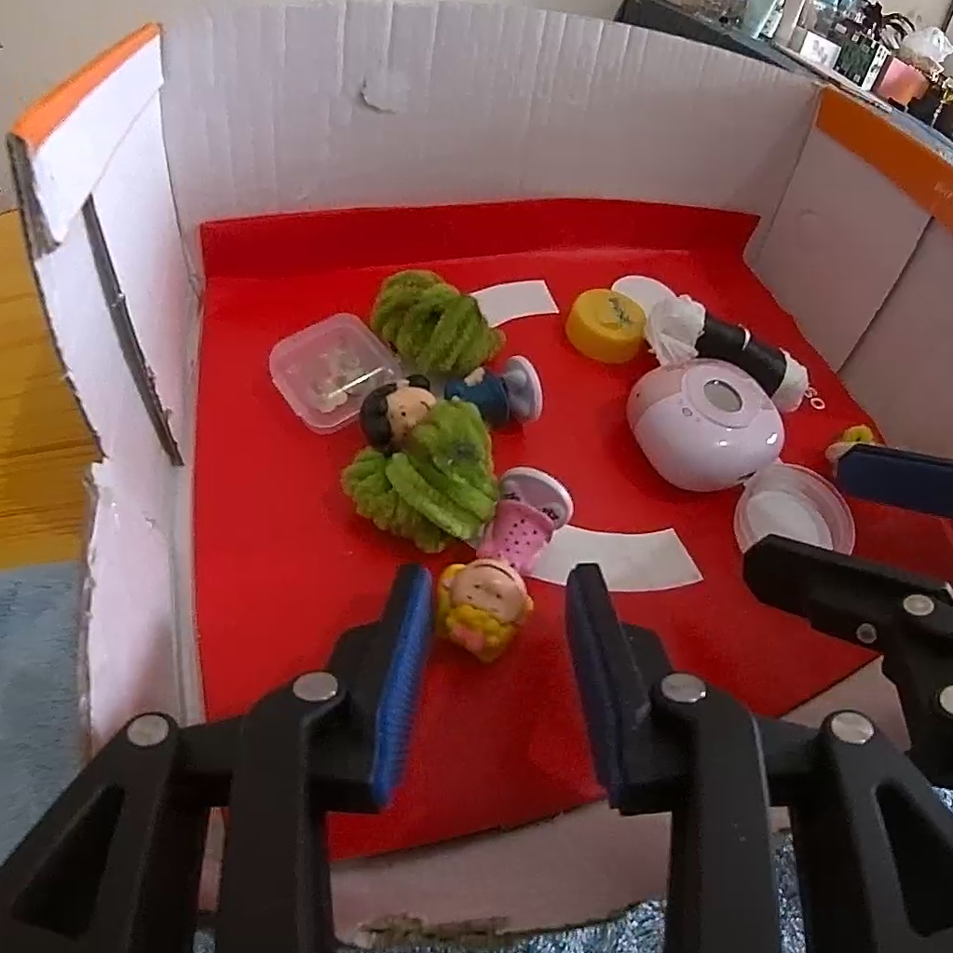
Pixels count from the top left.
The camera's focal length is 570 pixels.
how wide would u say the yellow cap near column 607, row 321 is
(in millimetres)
28 millimetres or so.
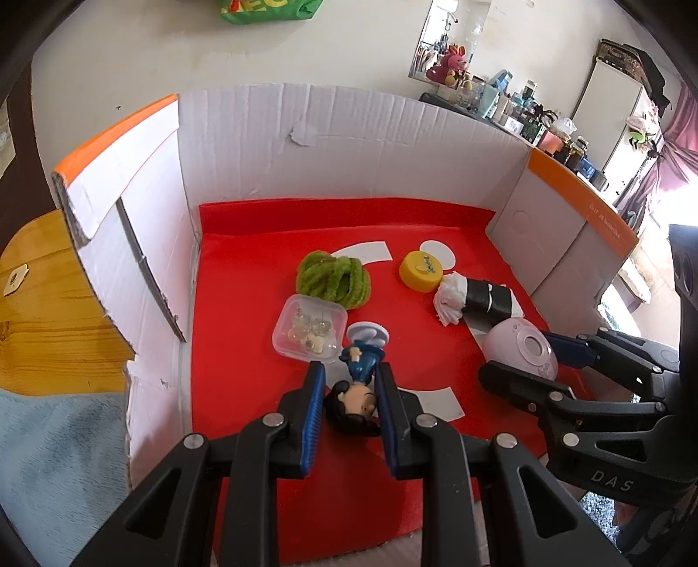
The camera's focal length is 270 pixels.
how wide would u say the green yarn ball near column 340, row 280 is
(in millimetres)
24 millimetres or so.
